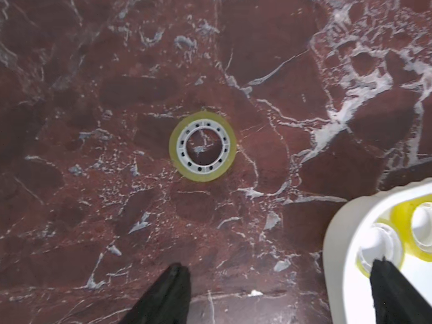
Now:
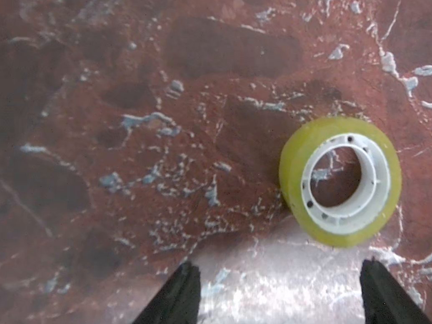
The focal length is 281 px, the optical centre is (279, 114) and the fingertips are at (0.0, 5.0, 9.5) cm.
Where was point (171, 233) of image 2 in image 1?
[112, 194]
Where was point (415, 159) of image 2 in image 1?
[258, 132]
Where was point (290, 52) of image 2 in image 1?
[171, 85]
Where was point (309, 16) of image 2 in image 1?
[180, 64]
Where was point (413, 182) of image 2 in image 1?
[259, 146]
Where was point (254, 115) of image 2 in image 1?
[154, 121]
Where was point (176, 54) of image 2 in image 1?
[106, 96]
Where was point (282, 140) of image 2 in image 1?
[173, 133]
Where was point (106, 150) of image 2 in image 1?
[71, 152]
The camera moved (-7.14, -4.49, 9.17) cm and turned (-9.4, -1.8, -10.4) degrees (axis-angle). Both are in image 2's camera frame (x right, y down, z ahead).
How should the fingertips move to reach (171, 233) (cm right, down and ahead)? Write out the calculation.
Same point in image 1: (112, 194)
Lens distortion: small
Without the rotation = (112, 194) rotated by (9.4, 1.8, 10.4) degrees = (120, 116)
Parallax in y = 116 - 233 = -117 px
Pixels from centre = 116 - 114 = 2 px
Depth = (focal length * move down - pixels from centre * move ahead) / parallax = (281 * (-4.49) - 2 * 9.17) / (-117) = (-1261.69 - 18.34) / (-117) = -1280.03 / (-117) = 10.9 cm
Right of the camera ~ -4.2 cm
Down from the camera ~ 4.3 cm
Offset = (right, down, depth) - fingertips = (-4.2, 4.3, 10.9) - (0.0, 5.0, 9.5) = (-4.2, -0.7, 1.4) cm
Between the fingers? no
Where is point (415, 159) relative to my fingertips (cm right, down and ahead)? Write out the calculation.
Same point in image 1: (258, 132)
Lens distortion: small
Without the rotation = (258, 132) rotated by (9.4, 1.8, 10.4) degrees = (268, 83)
Parallax in x = 268 - 415 = -147 px
Pixels from centre = 268 - 279 = -11 px
Depth = (focal length * move right - pixels from centre * move ahead) / parallax = (281 * (-7.14) - (-11) * 9.17) / (-147) = (-2006.34 - (-100.87)) / (-147) = -1905.47 / (-147) = 13.0 cm
Right of the camera ~ 6.3 cm
Down from the camera ~ 1.9 cm
Offset = (right, down, depth) - fingertips = (6.3, 1.9, 13.0) - (0.0, 5.0, 9.5) = (6.3, -3.1, 3.5) cm
Between the fingers? no
